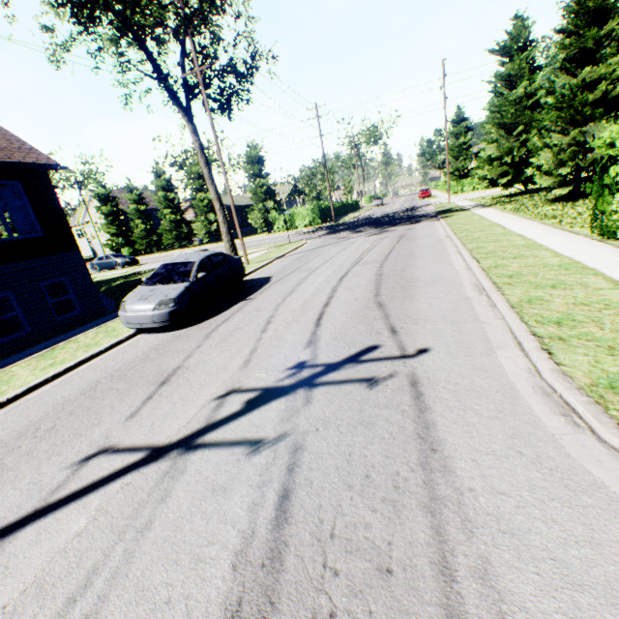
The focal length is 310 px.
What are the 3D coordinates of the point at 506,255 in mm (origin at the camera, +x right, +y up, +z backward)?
(5540, 1511, -8711)

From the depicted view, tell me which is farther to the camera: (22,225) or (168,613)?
(22,225)

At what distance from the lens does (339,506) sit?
103 inches

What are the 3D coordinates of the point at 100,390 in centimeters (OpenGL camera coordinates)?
(-385, -148, -568)

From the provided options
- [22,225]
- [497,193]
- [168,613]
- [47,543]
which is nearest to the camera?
[168,613]

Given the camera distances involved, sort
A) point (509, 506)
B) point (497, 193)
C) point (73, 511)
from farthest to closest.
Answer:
1. point (497, 193)
2. point (73, 511)
3. point (509, 506)

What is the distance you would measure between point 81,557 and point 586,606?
11.9 feet

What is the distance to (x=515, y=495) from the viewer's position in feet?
7.95

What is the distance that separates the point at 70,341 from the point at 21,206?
9.29m

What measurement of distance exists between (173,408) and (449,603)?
395 centimetres

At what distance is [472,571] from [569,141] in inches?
838

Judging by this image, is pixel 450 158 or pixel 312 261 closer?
pixel 312 261

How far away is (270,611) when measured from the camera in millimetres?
2012

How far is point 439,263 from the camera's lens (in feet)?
32.0

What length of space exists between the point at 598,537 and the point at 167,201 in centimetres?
4792

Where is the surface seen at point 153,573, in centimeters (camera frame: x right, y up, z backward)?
(-120, -203, -238)

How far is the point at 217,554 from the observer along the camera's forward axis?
2.42 metres

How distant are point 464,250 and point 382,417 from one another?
28.0 ft

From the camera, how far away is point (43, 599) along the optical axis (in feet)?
7.73

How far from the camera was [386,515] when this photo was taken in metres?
2.47

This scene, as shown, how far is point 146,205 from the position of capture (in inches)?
1754

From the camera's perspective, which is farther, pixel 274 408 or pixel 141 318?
pixel 141 318

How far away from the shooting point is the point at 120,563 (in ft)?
8.21
